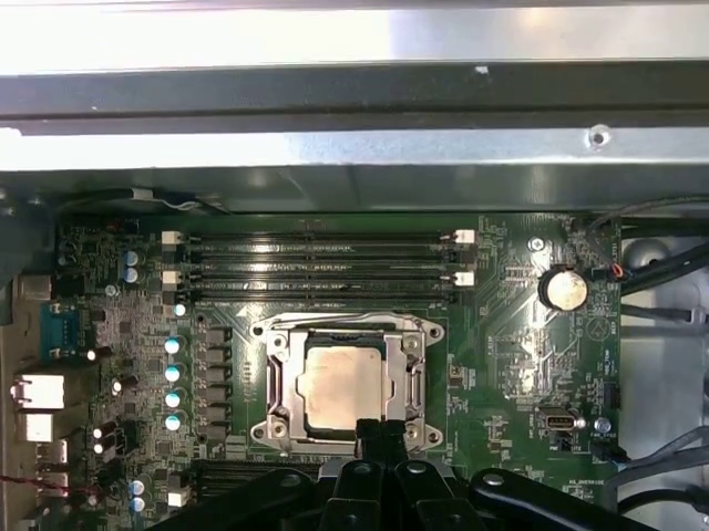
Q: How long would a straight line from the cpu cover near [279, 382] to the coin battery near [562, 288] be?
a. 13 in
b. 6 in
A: b. 6 in
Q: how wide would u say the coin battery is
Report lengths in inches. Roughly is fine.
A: 1 in
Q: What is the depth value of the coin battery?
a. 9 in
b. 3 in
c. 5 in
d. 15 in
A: a. 9 in
